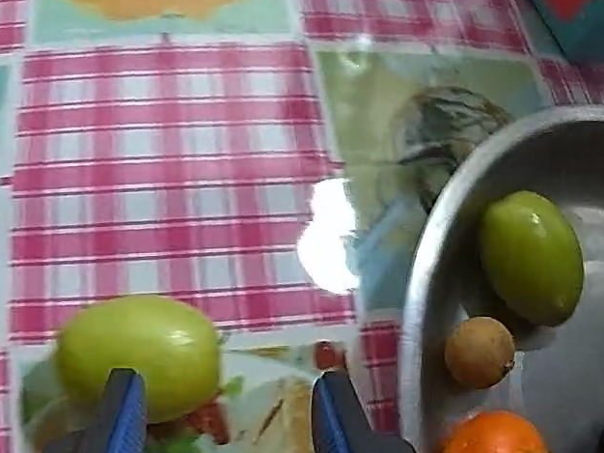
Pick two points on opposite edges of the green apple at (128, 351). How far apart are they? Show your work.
Real span: about 5.0 cm
Edge pixels: (57, 332), (222, 377)
Span in pixels = sqrt((222 - 57)^2 + (377 - 332)^2) = 171 px
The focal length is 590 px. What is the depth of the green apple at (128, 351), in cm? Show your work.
Distance from the camera = focal length * real span / span in pixels = 590 * 5.0 / 171 = 17.3 cm
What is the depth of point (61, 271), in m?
0.205
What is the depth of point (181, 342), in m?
0.165
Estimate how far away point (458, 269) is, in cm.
20.5
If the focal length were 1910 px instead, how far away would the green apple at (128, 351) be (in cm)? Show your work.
Distance from the camera = focal length * real span / span in pixels = 1910 * 5.0 / 171 = 55.8 cm
